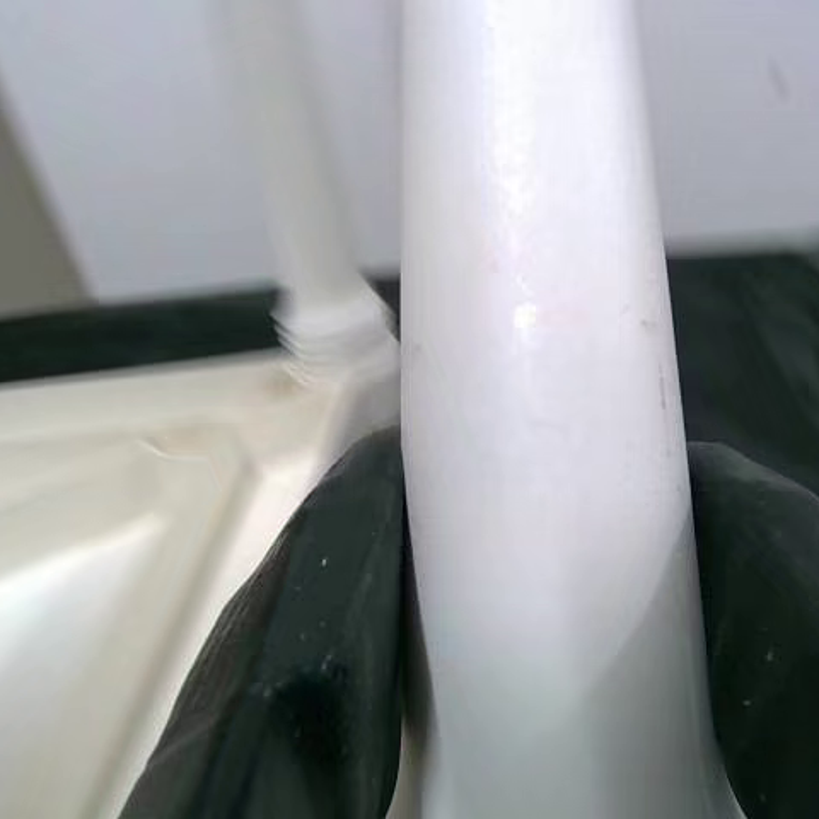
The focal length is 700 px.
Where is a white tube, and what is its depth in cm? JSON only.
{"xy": [546, 482], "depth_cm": 6.8}
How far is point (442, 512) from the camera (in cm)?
7.2
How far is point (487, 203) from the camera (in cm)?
7.6
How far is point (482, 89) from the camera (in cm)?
7.9
